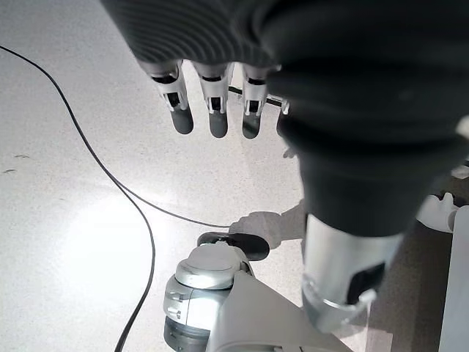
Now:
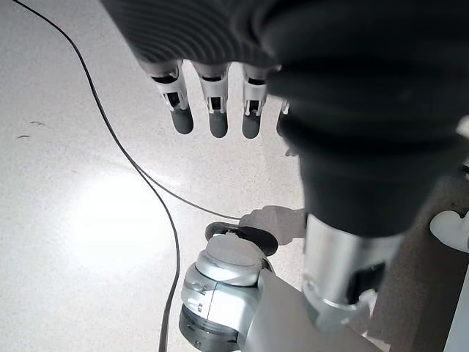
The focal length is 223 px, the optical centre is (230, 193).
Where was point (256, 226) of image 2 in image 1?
[246, 232]
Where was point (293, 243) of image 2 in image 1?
[283, 246]
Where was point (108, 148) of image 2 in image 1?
[92, 172]
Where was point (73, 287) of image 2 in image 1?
[70, 315]
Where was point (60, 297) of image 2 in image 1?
[58, 327]
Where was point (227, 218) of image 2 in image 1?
[216, 228]
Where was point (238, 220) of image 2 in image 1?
[228, 228]
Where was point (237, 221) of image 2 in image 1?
[227, 229]
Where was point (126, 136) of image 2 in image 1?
[109, 159]
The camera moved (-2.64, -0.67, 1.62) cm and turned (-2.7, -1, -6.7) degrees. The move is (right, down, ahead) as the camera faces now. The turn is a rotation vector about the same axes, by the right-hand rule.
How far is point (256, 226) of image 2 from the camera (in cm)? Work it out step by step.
Same point in image 1: (246, 232)
Lens distortion: small
With the camera's turn undone = (246, 232) rotated by (2.7, 1, 6.7) degrees = (246, 223)
Disparity in x = 246 − 256 = -10 px
Pixels from centre = 246 − 230 = 16 px
Depth = (focal length × move right − pixels from centre × move ahead) / disparity = (223 × (-2.64) − 16 × 1.62) / (-10) = (-588.72 − 25.92) / (-10) = -614.64 / (-10) = 61.5 cm
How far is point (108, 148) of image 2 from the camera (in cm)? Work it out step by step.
Same point in image 1: (92, 172)
Lens distortion: small
With the camera's turn undone = (92, 172) rotated by (2.7, 1, 6.7) degrees = (100, 146)
Disparity in x = 100 − 108 = -8 px, too small to triangulate
Depth ≈ 61.8 cm
